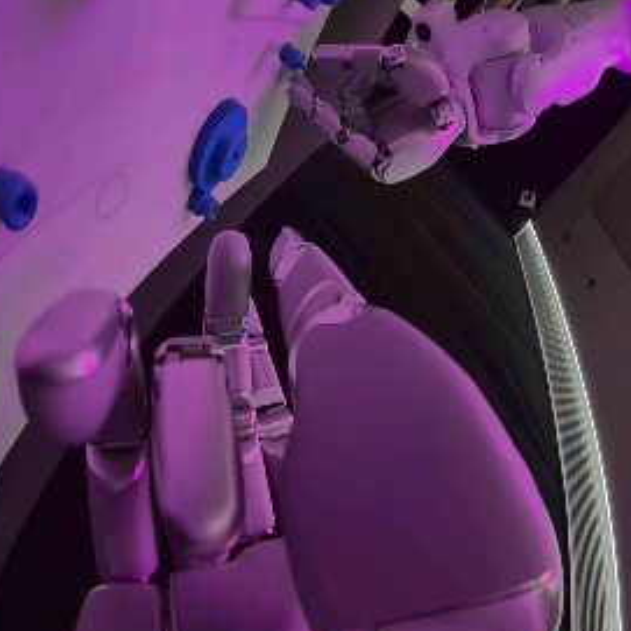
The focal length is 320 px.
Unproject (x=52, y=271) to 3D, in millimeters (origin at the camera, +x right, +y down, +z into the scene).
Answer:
(-128, -20, 122)

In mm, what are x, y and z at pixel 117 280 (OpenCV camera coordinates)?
(-133, -21, 188)

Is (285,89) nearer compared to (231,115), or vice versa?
(231,115)

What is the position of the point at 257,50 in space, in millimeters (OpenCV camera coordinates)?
(-43, -155, 199)

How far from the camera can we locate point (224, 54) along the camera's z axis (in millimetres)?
167

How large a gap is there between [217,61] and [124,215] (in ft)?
0.303

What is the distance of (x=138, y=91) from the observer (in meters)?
0.122

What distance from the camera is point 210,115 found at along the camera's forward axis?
196 millimetres

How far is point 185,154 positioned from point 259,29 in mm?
86

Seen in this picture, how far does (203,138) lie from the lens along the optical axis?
7.73 inches

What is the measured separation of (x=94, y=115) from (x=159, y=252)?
0.134m

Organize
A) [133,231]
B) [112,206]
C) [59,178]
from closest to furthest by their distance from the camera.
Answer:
[59,178] < [112,206] < [133,231]

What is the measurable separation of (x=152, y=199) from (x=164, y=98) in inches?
2.30

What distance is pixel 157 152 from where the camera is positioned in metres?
0.163

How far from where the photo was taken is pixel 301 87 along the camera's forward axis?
0.276 metres

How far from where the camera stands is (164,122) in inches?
6.05

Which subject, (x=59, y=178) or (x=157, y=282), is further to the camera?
(x=157, y=282)

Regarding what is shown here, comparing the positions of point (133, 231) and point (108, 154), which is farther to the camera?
point (133, 231)

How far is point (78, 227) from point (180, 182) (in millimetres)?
93

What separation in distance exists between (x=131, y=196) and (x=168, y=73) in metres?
0.060

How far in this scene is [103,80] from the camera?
0.098 meters

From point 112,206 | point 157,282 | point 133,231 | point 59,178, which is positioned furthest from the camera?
point 157,282

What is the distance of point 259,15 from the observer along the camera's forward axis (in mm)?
162
